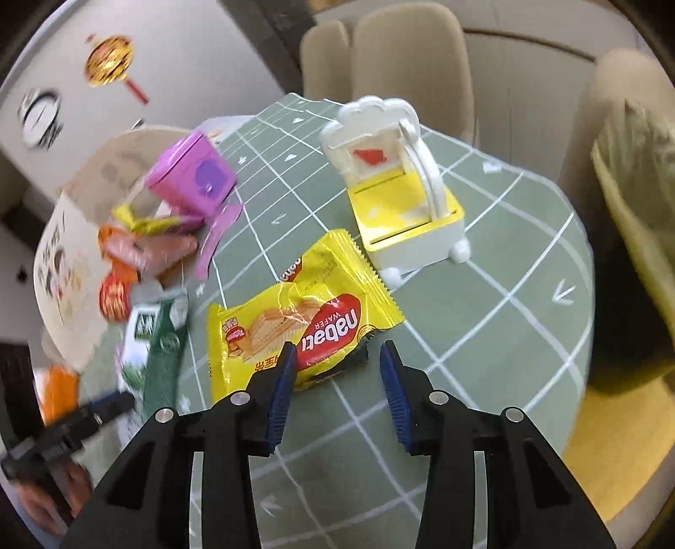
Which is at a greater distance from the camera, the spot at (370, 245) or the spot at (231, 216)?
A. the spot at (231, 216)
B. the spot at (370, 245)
A
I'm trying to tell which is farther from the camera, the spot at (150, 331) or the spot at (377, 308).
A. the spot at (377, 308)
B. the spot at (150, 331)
B
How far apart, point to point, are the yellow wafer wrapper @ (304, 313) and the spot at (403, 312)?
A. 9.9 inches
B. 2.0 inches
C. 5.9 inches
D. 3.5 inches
B
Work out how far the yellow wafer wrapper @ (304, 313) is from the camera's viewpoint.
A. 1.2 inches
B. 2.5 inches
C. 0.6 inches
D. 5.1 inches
D
